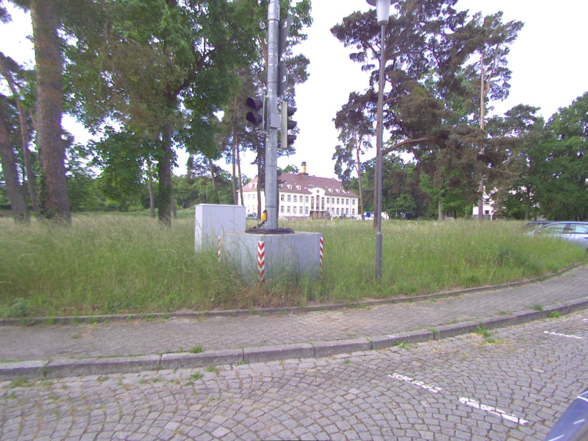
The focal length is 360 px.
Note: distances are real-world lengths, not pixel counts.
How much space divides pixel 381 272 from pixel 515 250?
15.0 ft

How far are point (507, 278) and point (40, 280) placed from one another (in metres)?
8.82

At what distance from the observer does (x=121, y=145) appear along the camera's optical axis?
1601cm

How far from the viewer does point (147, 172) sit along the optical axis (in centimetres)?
1961

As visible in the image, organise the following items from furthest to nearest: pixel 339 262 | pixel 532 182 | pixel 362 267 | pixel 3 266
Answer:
1. pixel 532 182
2. pixel 339 262
3. pixel 362 267
4. pixel 3 266

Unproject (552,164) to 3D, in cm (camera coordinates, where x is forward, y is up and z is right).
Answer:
(6973, 1029, 4974)

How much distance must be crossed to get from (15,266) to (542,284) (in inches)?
394

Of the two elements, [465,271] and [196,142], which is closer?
[465,271]

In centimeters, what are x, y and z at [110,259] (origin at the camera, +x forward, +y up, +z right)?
(618, -63, -310)

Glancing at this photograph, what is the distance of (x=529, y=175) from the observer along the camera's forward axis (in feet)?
210

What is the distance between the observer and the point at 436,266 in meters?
7.74

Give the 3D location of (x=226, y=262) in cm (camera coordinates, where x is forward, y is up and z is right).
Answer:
(578, -65, -106)

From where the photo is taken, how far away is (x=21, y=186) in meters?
12.9

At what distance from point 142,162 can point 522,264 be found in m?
18.0

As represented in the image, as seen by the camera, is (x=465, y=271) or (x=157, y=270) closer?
(x=157, y=270)

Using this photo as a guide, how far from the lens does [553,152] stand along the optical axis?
7887 centimetres

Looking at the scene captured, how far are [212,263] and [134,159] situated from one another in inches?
489

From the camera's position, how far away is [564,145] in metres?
71.9

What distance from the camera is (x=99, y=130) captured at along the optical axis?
1800cm

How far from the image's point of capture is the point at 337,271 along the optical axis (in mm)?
6734

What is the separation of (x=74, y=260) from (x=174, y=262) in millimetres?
1557

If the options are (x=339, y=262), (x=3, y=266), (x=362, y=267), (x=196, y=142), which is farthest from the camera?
(x=196, y=142)
